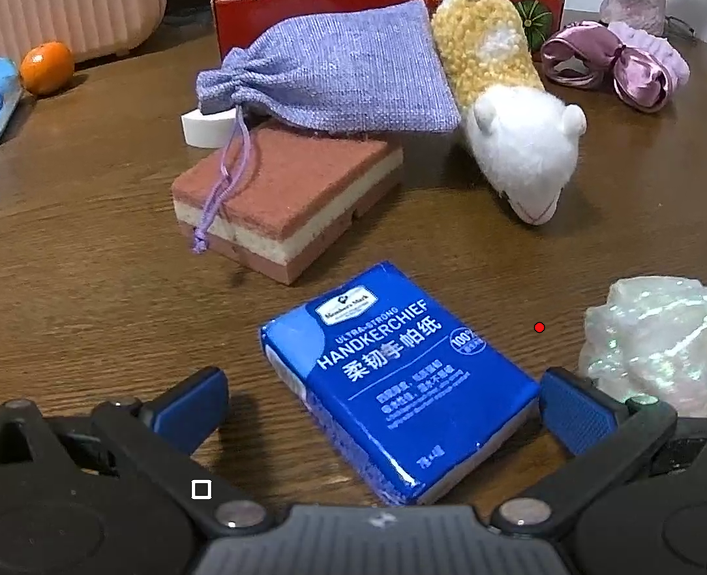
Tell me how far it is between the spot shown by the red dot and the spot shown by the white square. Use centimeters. 15.1 centimeters.
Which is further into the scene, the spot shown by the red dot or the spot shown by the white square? The spot shown by the red dot.
